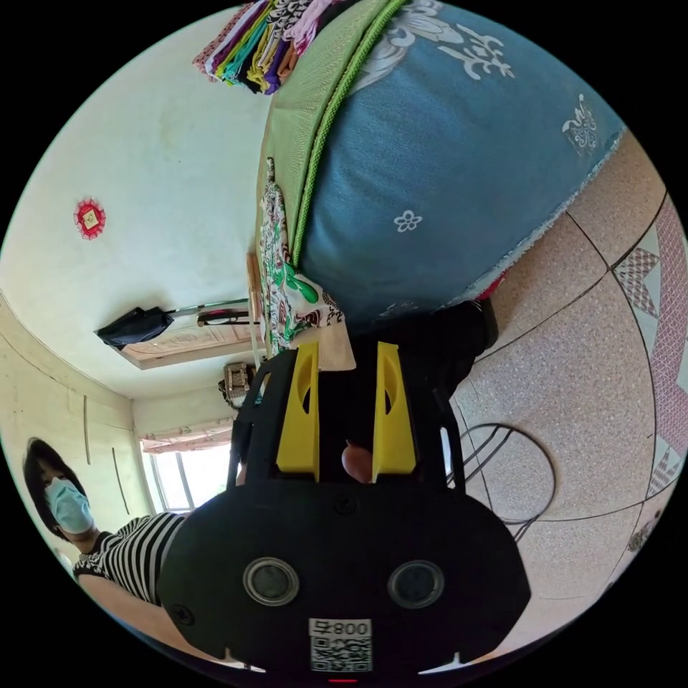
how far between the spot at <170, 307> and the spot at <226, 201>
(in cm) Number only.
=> 95.5
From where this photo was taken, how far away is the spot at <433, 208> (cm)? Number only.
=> 13.5
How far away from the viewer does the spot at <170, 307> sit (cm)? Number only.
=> 115.8
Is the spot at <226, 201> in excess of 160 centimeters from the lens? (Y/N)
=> N.
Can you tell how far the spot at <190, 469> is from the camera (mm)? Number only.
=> 2354
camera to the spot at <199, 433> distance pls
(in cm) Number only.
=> 237.2
